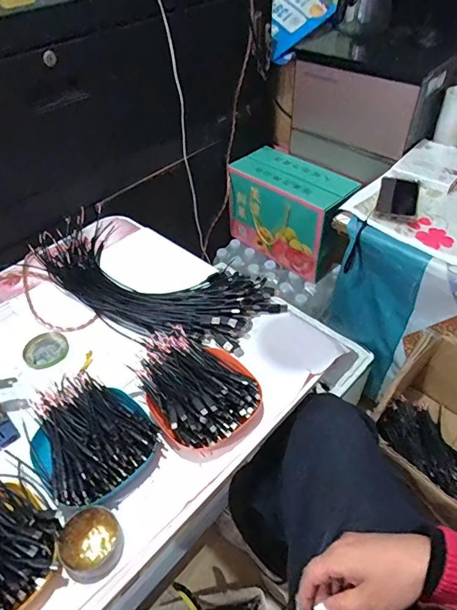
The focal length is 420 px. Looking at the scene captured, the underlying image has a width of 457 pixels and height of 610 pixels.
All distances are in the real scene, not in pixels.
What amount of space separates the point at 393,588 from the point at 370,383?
0.753 metres

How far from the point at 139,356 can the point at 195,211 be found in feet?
2.016

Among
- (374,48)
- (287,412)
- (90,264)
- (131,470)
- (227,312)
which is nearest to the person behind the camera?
(131,470)

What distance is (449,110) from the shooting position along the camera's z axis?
3.208 feet

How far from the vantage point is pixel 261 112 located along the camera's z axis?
1.104 m

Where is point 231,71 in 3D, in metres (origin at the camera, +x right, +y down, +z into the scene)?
(0.008, -0.537, 0.970)

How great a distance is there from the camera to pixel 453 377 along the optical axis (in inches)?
32.07

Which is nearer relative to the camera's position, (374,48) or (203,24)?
(203,24)

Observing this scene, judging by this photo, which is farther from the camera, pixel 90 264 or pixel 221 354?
pixel 90 264

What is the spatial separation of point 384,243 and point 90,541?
2.203 ft

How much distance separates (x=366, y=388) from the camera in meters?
1.100

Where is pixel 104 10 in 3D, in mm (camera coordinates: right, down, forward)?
(-217, -517, 739)

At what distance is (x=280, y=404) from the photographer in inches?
22.39

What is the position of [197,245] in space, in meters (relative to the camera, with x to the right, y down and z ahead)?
(-0.086, -0.167, 1.180)

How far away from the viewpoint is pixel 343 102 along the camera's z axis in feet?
3.209

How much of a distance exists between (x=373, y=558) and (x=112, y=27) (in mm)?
889

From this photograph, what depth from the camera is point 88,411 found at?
52.4 cm

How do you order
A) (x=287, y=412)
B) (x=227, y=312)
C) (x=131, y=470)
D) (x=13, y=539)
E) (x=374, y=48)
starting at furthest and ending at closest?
(x=374, y=48) > (x=227, y=312) > (x=287, y=412) > (x=131, y=470) > (x=13, y=539)

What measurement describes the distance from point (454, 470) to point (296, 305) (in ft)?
1.748

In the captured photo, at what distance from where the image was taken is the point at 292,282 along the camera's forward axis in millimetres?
1170

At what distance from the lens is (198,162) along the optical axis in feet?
3.391

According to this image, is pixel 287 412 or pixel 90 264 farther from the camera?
pixel 90 264

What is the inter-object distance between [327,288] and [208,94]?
1.882 feet
